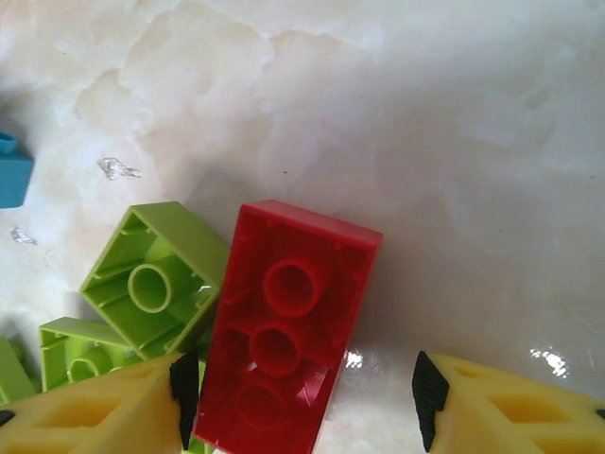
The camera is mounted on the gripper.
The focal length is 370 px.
Query: What planar nudge makes the fingers point straight at the light green lego near (x=154, y=283)? I need it in inches. Digits only. Positive means right and down.
Result: [-1.6, -0.6]
Query: L/R offset to the green brick near (x=15, y=383) from the tips? I need it in inches. Digits only. Positive means right.
Result: -4.2
Query: Going by the picture from the wrist, should the gripper shift up or shift down to point at the green brick near (x=15, y=383)?
Result: down
Query: Still short of the green brick near (x=15, y=383) after the jaws advance 0.6 in straight ahead? (Y/N)
Result: Y
